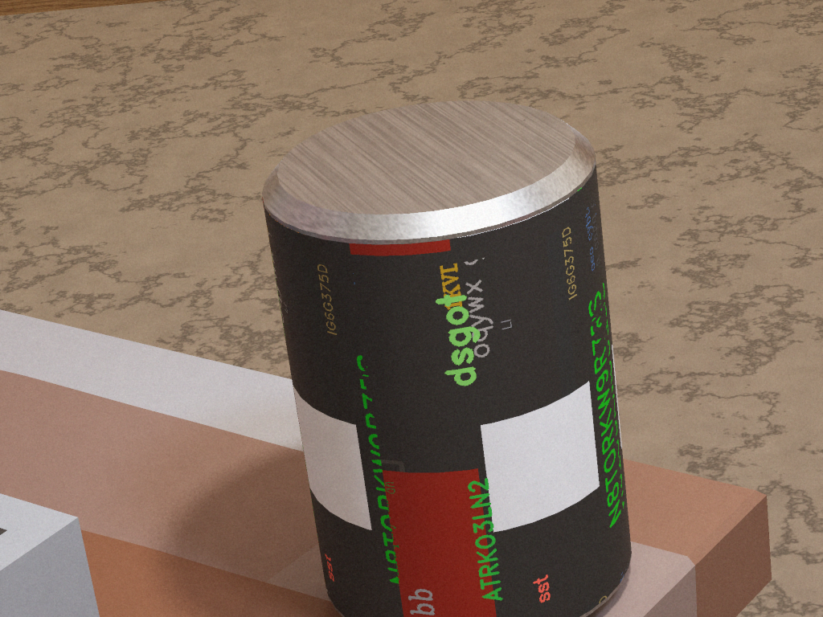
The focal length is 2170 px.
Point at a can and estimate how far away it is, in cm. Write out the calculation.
Position in the image: (453, 361)
Endpoints: (291, 379), (612, 350)
Size in pixels = sqrt((612 - 291)**2 + (379 - 350)**2) = 322 px
Actual size ~ 7.2 cm
Depth = focal length * actual size / size in pixels = 2170 * 7.2 / 322 = 48.5 cm
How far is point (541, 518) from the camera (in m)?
0.479
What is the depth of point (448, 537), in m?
0.477
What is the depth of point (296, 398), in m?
0.492
